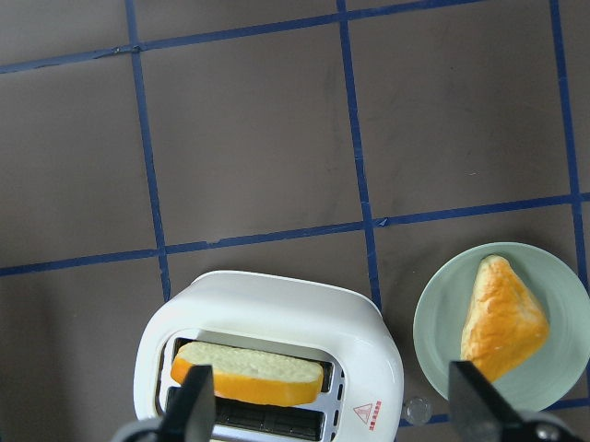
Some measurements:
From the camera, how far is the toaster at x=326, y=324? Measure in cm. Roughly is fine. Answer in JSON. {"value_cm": 35}
